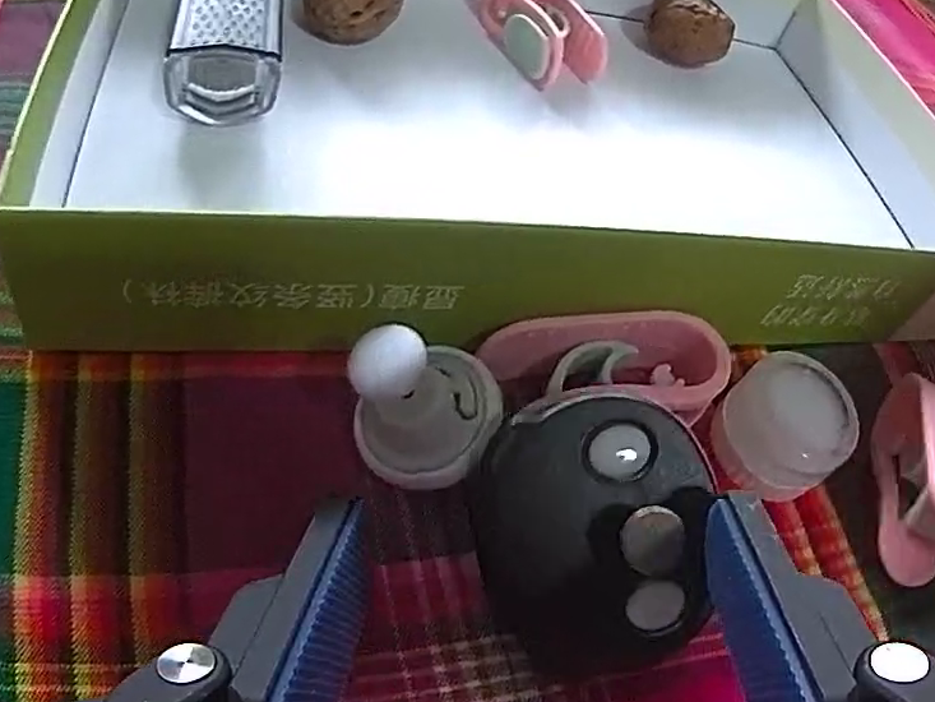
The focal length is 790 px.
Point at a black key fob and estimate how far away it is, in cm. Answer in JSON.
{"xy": [597, 545], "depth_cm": 11.5}
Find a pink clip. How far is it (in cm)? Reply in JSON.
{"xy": [930, 484], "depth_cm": 13.8}
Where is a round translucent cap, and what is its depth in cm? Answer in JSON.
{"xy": [786, 446], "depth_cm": 14.5}
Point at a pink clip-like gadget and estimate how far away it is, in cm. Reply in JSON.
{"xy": [540, 42], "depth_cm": 21.2}
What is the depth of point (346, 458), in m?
0.134
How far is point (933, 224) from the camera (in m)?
0.221
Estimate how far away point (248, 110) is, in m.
0.172
